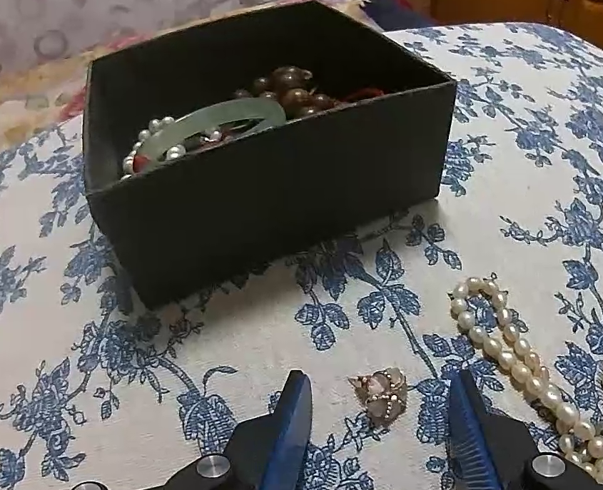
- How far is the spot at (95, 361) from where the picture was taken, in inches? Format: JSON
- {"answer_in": 5.7}
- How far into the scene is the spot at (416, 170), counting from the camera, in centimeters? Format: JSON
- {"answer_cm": 16.5}
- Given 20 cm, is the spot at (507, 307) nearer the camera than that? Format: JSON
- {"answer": true}
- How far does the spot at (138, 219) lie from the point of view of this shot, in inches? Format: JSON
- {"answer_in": 5.0}
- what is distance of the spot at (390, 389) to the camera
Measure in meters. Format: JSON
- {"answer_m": 0.122}
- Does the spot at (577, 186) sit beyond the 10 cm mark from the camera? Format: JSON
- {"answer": true}
